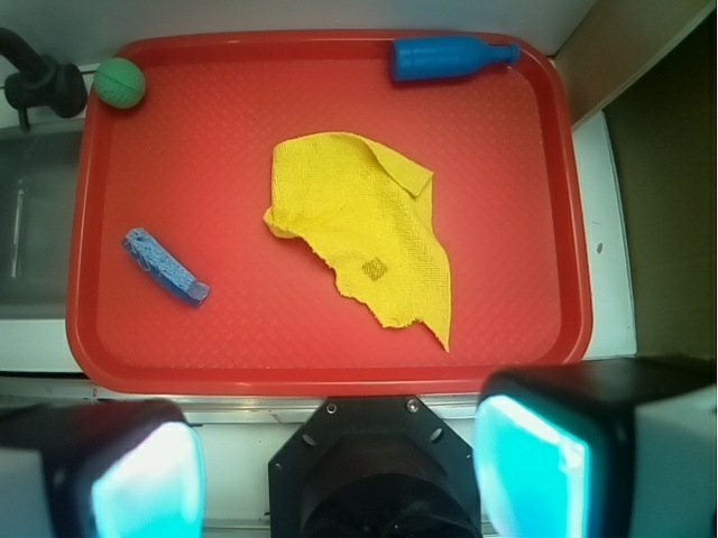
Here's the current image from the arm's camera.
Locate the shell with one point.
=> There isn't a shell in this view.
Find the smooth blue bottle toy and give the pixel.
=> <449, 57>
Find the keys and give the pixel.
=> The camera can't see the keys from here.
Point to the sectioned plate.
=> I can't answer that: there isn't a sectioned plate in the photo.
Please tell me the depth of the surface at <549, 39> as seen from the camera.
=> I'd say 31.1 centimetres.
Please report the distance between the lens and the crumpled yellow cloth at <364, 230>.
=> Roughly 28.4 centimetres.
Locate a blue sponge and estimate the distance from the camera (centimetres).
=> <165, 267>, 26.4 centimetres
